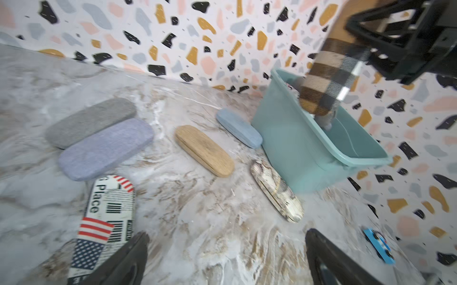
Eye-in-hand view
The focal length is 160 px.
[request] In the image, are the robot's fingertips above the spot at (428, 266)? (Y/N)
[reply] Y.
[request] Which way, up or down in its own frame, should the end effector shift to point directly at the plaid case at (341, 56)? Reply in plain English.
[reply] In gripper coordinates, the vertical direction toward the plaid case at (341, 56) is up.
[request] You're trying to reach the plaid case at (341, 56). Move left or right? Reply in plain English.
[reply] The plaid case at (341, 56) lies to the gripper's right.
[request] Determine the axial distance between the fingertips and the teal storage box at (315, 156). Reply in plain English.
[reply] Measured along the approach axis, the fingertips are short of the teal storage box at (315, 156) by 9.0 inches.
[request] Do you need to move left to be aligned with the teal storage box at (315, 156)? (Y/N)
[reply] N
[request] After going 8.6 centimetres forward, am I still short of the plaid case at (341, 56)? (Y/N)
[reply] Y
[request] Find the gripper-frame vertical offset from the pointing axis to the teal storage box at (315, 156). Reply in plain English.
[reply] In the gripper's frame, the vertical correction needed to align with the teal storage box at (315, 156) is 3.1 inches down.
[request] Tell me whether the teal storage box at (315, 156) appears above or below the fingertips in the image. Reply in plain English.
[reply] The teal storage box at (315, 156) appears above the fingertips in the image.
